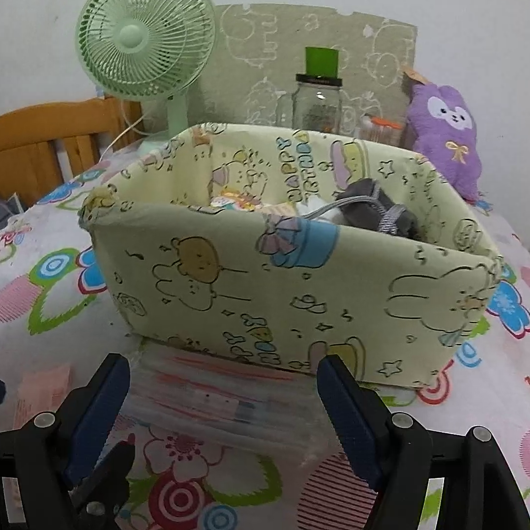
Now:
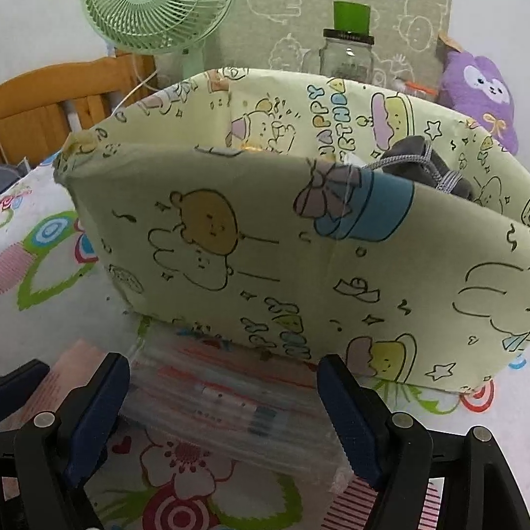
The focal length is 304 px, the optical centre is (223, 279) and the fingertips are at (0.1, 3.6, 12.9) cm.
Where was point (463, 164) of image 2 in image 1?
[413, 196]
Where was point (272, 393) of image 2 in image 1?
[251, 388]
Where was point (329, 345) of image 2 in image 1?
[293, 351]
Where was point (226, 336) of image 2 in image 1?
[212, 349]
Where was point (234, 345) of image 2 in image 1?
[219, 357]
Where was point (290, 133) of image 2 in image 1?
[263, 179]
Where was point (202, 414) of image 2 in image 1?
[194, 410]
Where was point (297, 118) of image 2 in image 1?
[268, 167]
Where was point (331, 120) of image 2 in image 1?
[297, 167]
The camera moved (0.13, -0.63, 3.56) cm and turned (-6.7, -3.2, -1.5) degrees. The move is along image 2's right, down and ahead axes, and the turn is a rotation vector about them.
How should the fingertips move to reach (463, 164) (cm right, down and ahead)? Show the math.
In image 1: (413, 196)
Lens distortion: too large to triangulate
Depth ≈ 14.1 cm
Right of the camera ≈ 15.7 cm
Down from the camera ≈ -7.5 cm
Offset = (right, down, depth) − fingertips = (15.7, -7.5, 14.1) − (0.1, 3.6, 12.9) = (15.6, -11.1, 1.2) cm
Is that point where the fingertips would close? no
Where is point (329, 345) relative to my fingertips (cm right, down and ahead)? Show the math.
In image 1: (293, 351)
Lens distortion: small
Without the rotation = (293, 351) rotated by (6.7, 3.2, 1.5) degrees = (308, 317)
Shift in y = 317 − 345 = -28 px
Pixels from centre = 317 − 279 = 38 px
Depth = (focal length × move down − pixels from centre × move ahead) / shift = (304 × (-0.63) − 38 × 3.56) / (-28) = (-191.52 − 135.28) / (-28) = -326.8 / (-28) = 11.7 cm
Right of the camera ≈ 4.4 cm
Down from the camera ≈ 2.7 cm
Offset = (right, down, depth) − fingertips = (4.4, 2.7, 11.7) − (0.1, 3.6, 12.9) = (4.3, -0.9, -1.2) cm
Is that point where the fingertips would close? maybe
